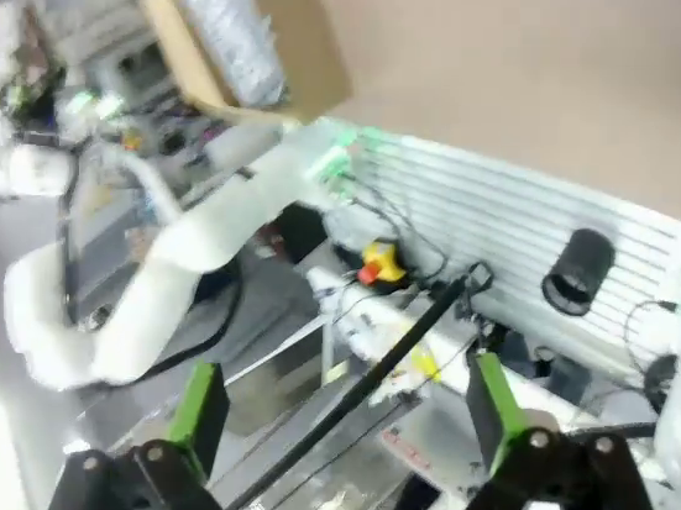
**Tell me how far into the scene point (438, 471) sits, measured from the camera. Report lengths in cm.**
That's 98.0 centimeters.

**Next, the distance between point (583, 368) and the box seen at (299, 66). Report lengths in cm.**
Roughly 72.6 centimeters in a straight line.

**From point (54, 447), how far is point (650, 174)? Report lengths in cm.**
About 332.8 centimeters, straight-line.

**Please determine how far apart point (127, 416) and point (632, 290) are. Report lengths in cm.**
Best guess: 363.4 centimeters.

